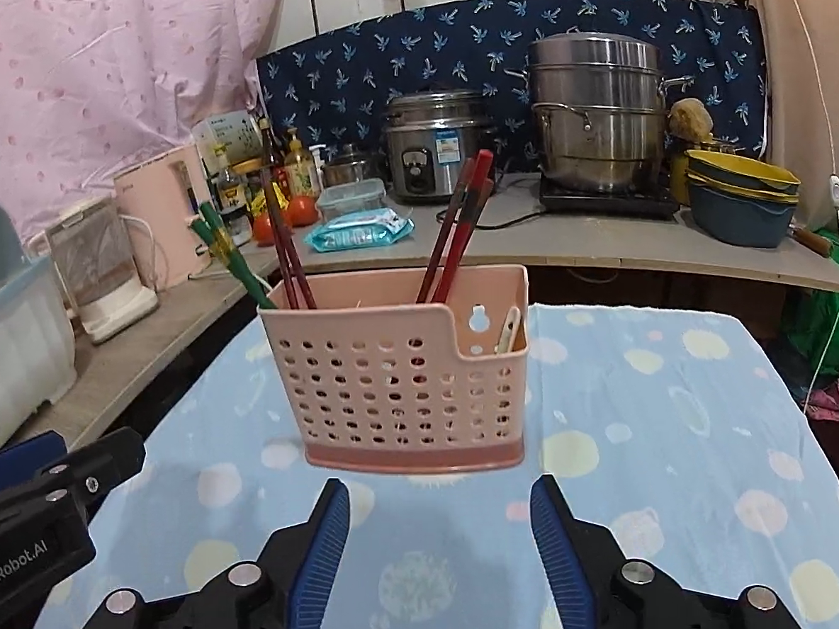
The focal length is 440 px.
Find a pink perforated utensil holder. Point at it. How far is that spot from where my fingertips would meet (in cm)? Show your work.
Where the fingertips would meet: at (443, 501), depth ≈ 12.9 cm
Pink perforated utensil holder: at (395, 385), depth ≈ 30.0 cm
Forward = object depth - fingertip depth = 30.0 - 12.9 = 17.1 cm
Right of the fingertips ≈ -3.2 cm
Down from the fingertips ≈ -3.3 cm
Total distance = √(forward² + right² + down²) = √(17.1² + (-3.2)² + (-3.3)²) = 17.7 cm
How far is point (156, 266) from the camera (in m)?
0.648
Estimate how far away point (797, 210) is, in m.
0.778
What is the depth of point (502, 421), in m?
0.324
